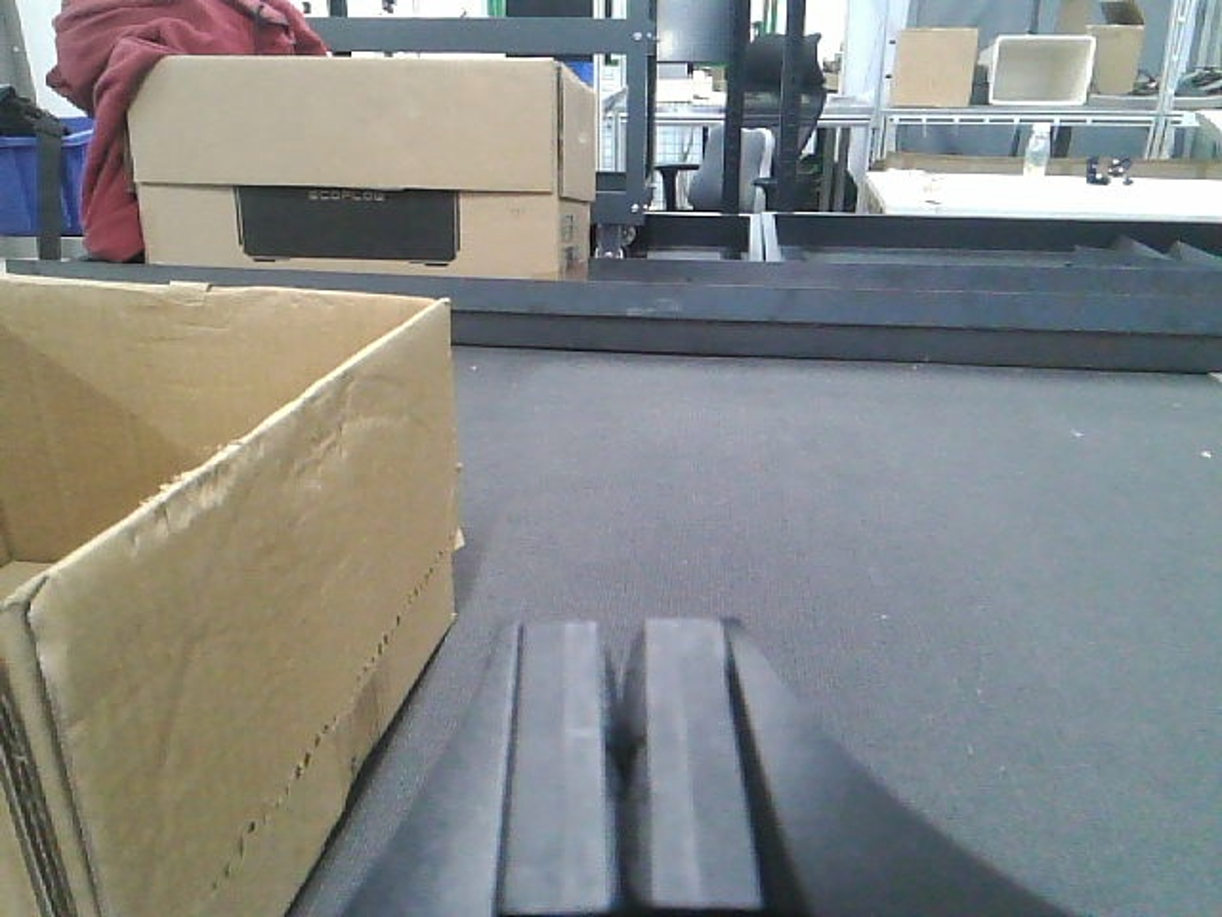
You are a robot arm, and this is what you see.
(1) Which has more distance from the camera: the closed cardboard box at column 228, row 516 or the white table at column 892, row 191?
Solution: white table
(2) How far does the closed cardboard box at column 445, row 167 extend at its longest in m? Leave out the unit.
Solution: 0.483
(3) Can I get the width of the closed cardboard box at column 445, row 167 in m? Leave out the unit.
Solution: 0.206
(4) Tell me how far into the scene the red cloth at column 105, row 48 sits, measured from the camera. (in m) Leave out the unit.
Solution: 0.967
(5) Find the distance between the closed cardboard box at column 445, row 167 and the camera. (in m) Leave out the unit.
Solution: 0.936
